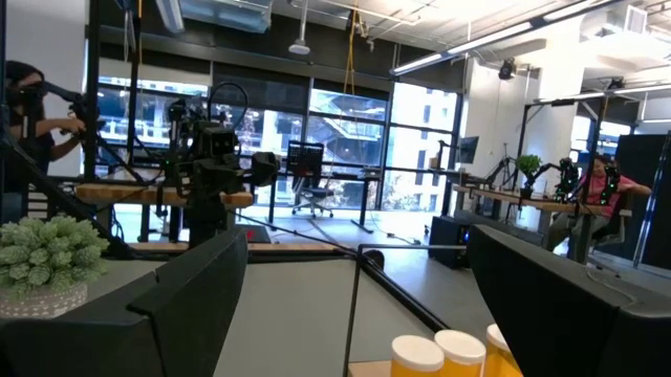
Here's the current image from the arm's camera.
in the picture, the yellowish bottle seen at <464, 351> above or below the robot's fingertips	below
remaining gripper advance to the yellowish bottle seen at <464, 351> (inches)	5.4
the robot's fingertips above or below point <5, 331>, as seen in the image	above
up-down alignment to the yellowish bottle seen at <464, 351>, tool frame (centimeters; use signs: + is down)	18.7
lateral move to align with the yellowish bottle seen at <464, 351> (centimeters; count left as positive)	-10.6
